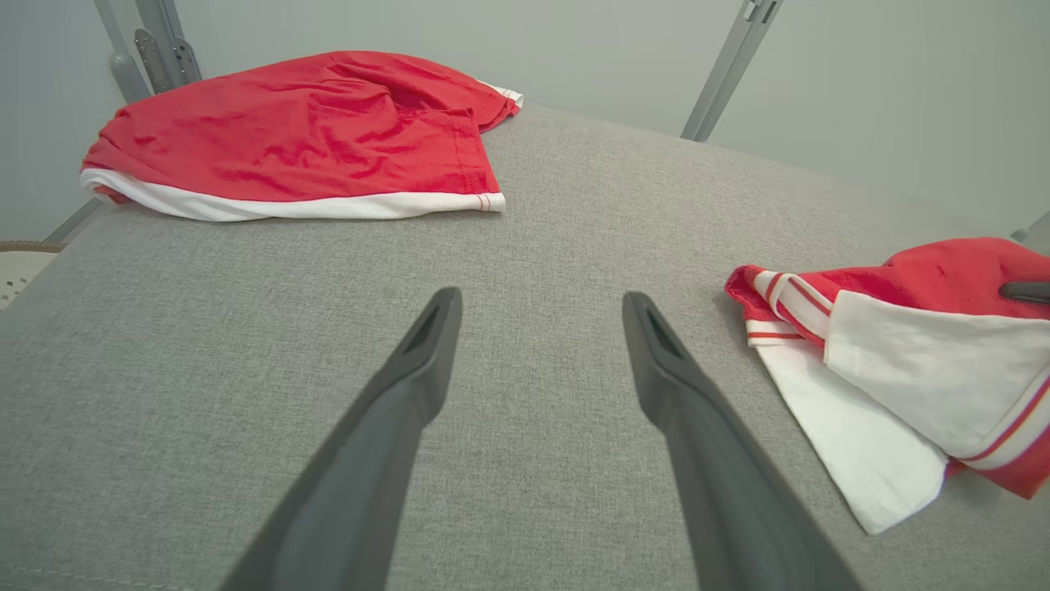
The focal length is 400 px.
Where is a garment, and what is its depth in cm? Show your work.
Location: (333, 134)
Edges: (98, 140), (480, 132)
Size in the image = √((480 − 98)² + (140 − 132)²) = 382 px
Physical size ≈ 27.8 cm
Depth = focal length × physical size ÷ size in the image = 400 × 27.8 ÷ 382 = 29.1 cm
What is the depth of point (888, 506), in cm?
21.6
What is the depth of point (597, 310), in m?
0.257
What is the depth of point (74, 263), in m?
0.224
